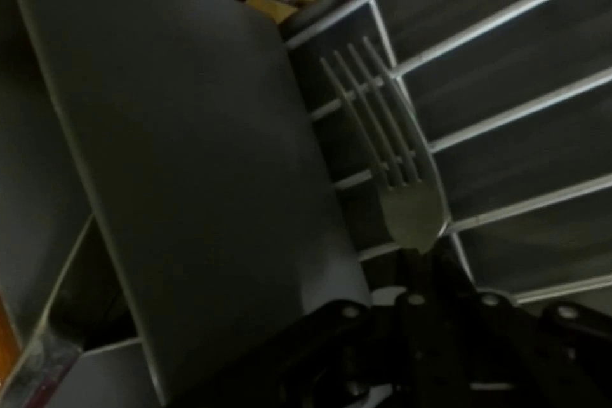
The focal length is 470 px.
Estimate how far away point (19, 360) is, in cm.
12.0
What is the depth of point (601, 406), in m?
0.079
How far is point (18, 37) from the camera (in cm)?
12.7
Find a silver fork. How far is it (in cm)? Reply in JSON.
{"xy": [413, 213], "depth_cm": 17.8}
